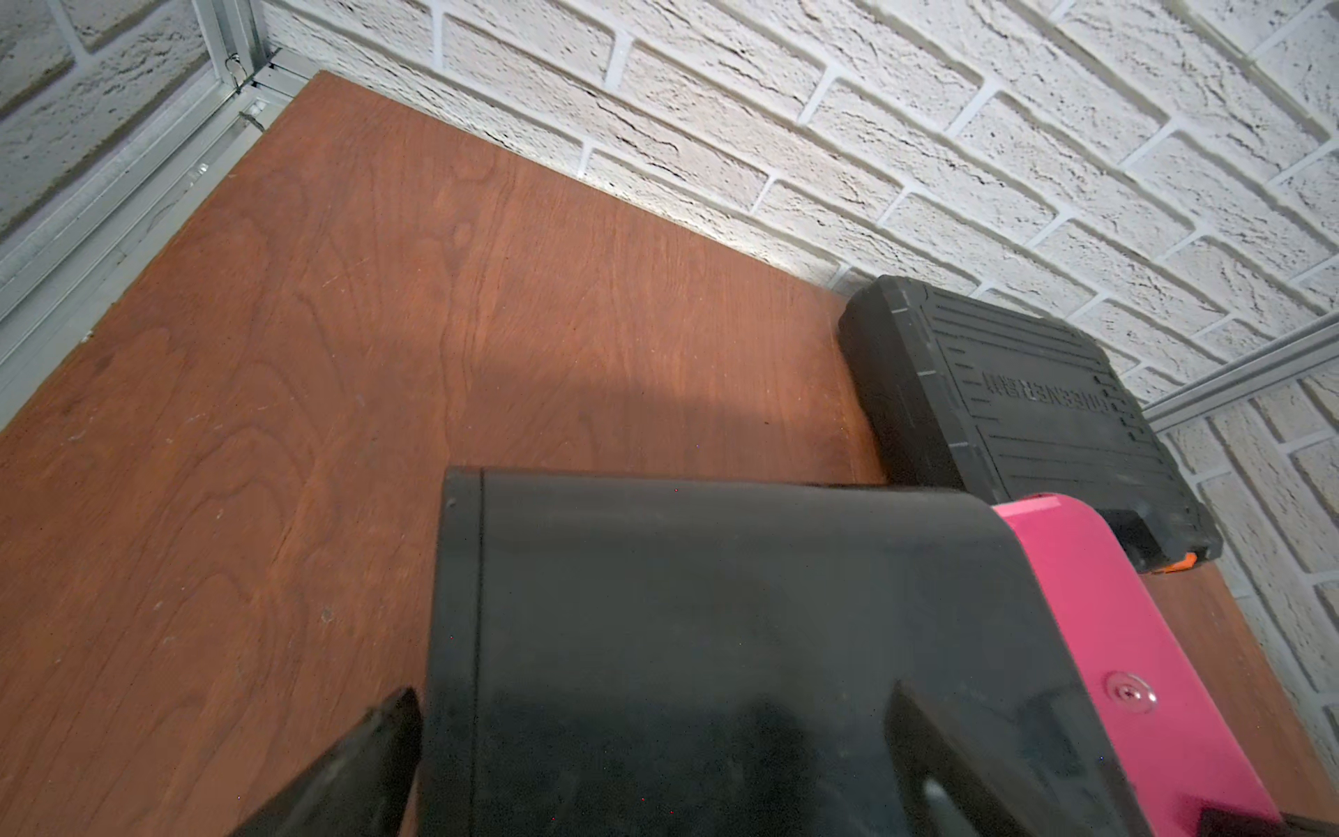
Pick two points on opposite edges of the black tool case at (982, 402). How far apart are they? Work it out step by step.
Actual size ≈ 37.8 cm
Edge pixels: (842, 351), (1180, 476)
Size in pixels = √((1180 − 842)² + (476 − 351)²) = 360 px
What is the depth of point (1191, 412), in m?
0.68
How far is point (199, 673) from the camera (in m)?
0.20
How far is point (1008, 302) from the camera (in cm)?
57.7
